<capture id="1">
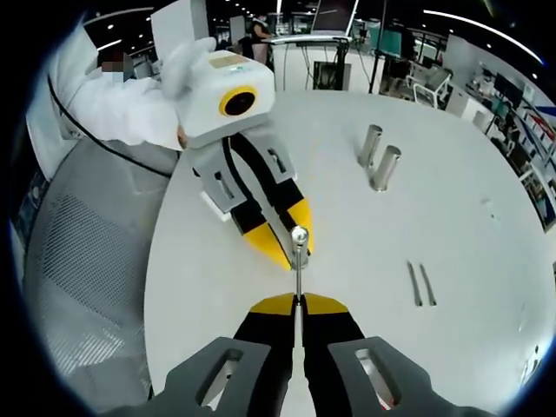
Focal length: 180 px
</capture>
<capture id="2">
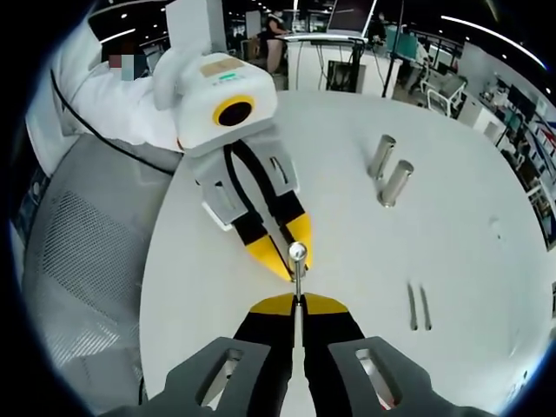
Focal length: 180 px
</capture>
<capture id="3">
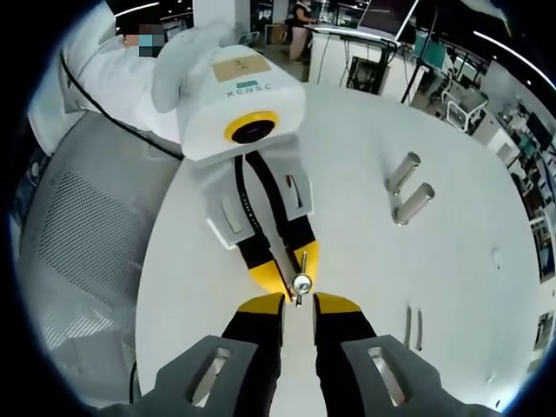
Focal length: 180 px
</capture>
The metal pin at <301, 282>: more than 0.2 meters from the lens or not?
no
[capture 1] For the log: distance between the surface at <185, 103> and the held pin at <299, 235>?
approximately 0.120 meters
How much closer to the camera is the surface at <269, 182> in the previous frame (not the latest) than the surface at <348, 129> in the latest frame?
0.144 meters
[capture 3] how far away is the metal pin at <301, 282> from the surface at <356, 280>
approximately 0.084 meters
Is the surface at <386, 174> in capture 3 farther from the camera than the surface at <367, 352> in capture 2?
yes
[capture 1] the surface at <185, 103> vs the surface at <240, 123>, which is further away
the surface at <240, 123>
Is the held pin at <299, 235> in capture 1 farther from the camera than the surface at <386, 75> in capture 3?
no
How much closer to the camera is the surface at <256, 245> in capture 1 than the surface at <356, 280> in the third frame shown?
0.030 meters
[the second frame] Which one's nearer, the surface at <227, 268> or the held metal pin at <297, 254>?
the held metal pin at <297, 254>
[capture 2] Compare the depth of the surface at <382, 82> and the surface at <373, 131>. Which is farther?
the surface at <382, 82>
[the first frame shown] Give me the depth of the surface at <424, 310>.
approximately 0.137 meters
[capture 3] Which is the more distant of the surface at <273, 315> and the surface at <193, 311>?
the surface at <193, 311>
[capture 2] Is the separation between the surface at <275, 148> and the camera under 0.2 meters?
yes
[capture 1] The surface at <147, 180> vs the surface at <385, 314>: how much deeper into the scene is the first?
approximately 0.089 meters
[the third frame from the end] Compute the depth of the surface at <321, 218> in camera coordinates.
approximately 0.206 meters
